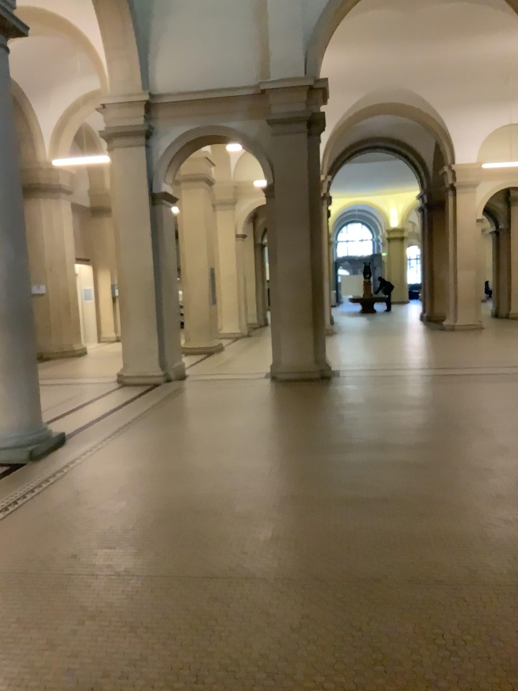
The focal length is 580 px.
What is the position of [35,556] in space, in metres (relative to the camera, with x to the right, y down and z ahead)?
(-1.31, 1.29, 3.41)

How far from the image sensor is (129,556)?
3357 millimetres

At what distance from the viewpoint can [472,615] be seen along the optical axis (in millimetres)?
2658

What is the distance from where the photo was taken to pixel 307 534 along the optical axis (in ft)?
11.7

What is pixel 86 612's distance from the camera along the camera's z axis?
110 inches

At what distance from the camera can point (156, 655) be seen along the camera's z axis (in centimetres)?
246

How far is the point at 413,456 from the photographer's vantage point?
4945 millimetres

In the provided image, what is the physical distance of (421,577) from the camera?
3.00 meters

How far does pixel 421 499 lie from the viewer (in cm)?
405

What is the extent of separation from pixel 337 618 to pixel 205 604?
645 mm

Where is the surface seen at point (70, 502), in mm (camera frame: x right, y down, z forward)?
(-1378, 1204, 4242)

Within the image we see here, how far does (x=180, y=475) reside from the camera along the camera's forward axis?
471cm

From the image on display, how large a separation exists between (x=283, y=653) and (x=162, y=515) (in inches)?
65.3

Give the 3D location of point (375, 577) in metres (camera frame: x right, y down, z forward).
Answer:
(0.61, 1.25, 3.01)
